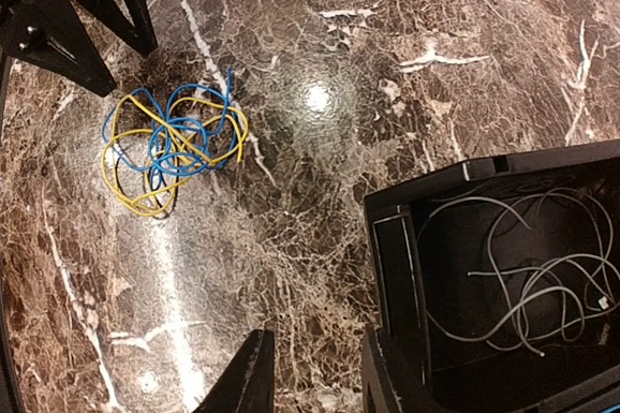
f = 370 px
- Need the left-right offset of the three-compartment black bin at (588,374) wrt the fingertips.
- 5.0 inches right
